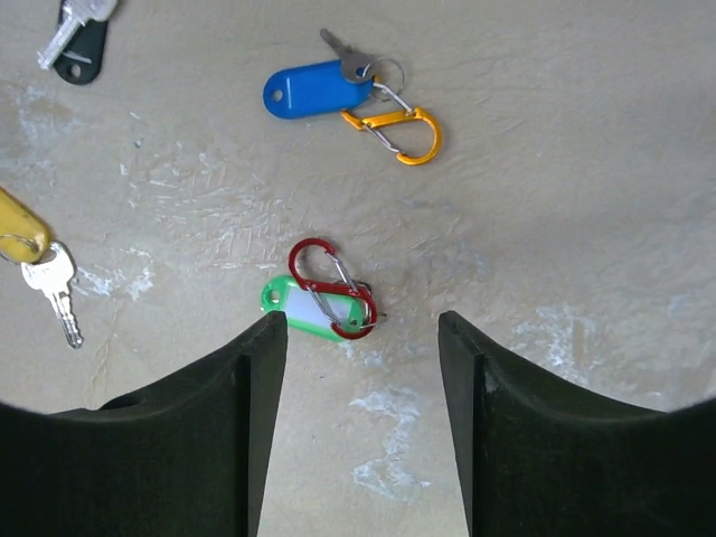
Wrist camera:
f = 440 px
Q1. To drag the yellow-tagged key at pixel [24, 234] away from the red clip, should I pull it rightward in the picture? Return JSON.
A1. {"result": "no"}

Q2. To bring the red clip toward the yellow-tagged key at pixel [24, 234], should the gripper drag it rightward in the image? Return JSON.
A2. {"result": "no"}

